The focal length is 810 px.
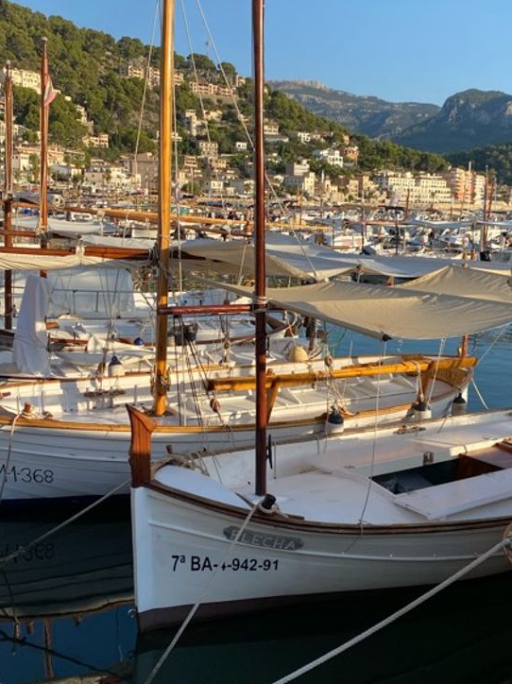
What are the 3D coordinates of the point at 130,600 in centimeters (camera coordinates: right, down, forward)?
(-165, 343, 1085)

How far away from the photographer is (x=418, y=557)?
31.4 feet

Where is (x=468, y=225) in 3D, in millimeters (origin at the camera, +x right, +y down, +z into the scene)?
(16710, -9194, 62534)

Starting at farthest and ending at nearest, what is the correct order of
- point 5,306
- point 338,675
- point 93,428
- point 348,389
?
point 5,306 > point 348,389 > point 93,428 > point 338,675

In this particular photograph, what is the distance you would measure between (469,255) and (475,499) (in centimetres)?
3833

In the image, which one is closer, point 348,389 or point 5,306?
point 348,389

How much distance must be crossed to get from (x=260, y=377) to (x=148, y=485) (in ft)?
5.95

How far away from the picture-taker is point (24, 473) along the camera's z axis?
13.0 meters

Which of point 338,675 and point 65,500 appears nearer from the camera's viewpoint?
point 338,675

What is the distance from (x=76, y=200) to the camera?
7446cm

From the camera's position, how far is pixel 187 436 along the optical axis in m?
12.8

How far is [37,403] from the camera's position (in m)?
14.1

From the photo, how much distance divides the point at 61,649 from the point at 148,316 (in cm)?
1316

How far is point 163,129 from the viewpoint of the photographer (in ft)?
39.2

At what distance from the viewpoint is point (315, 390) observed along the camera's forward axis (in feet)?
49.7

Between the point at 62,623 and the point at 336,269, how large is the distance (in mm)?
7495

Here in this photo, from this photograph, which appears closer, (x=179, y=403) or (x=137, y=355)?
(x=179, y=403)

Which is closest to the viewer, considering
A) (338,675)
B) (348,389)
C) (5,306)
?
(338,675)

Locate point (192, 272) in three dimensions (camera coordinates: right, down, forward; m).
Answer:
(-1.23, -1.35, 15.68)

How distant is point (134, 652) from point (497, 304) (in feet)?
20.3

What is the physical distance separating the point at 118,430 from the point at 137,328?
350 inches

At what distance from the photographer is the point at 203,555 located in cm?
915

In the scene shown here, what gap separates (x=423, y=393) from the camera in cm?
1509
